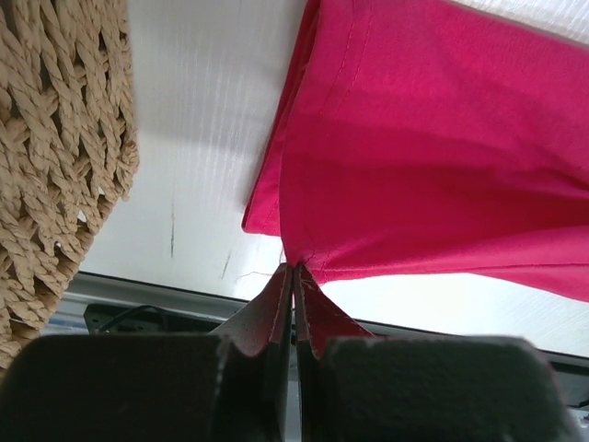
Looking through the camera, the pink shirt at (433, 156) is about 0.188 meters away.
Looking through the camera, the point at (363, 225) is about 0.208 meters away.
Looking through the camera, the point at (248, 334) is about 0.076 meters away.
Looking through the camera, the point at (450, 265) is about 0.224 meters away.
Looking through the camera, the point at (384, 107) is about 0.168 meters away.
